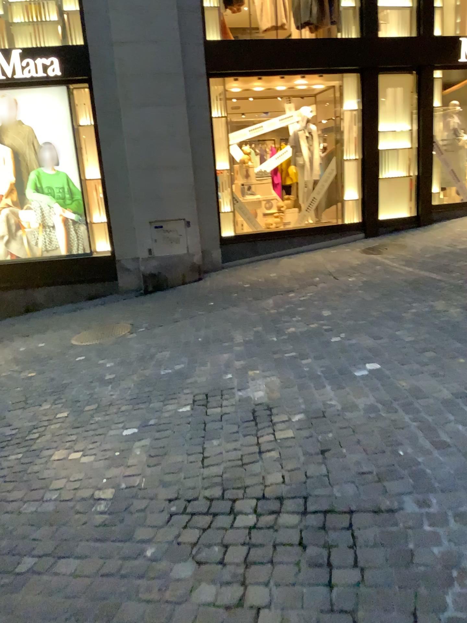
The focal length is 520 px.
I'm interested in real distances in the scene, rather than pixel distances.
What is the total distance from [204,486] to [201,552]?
479 mm

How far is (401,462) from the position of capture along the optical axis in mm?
2393

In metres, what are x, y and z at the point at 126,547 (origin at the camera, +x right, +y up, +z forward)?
(-0.43, -0.99, 2.11)

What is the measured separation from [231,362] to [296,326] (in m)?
0.97

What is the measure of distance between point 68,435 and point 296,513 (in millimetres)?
1790

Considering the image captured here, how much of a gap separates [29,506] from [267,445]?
4.08ft

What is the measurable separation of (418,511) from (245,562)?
71 centimetres

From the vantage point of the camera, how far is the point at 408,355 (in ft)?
12.1

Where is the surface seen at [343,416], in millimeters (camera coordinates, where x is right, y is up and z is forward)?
(634, -639, 2959)

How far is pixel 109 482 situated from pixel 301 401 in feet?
4.14

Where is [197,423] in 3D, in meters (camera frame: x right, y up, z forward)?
(-0.22, -0.74, 3.19)

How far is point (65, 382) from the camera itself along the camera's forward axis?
4.53 meters

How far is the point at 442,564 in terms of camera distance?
1.75 metres

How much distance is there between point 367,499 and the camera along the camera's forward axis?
7.13ft

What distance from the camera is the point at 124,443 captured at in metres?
3.10

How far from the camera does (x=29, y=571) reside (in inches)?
80.8

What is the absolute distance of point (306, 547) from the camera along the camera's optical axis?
6.37 feet

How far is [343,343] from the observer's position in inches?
167
